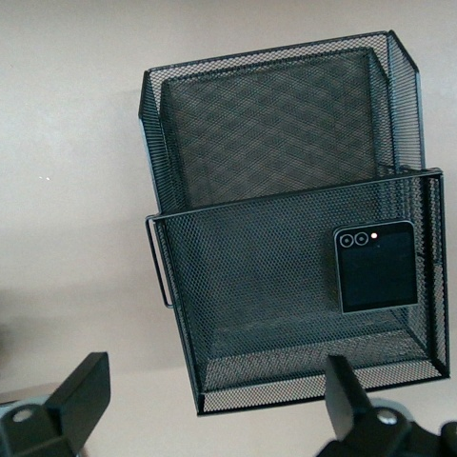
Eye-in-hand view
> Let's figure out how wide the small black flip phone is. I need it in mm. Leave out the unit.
70
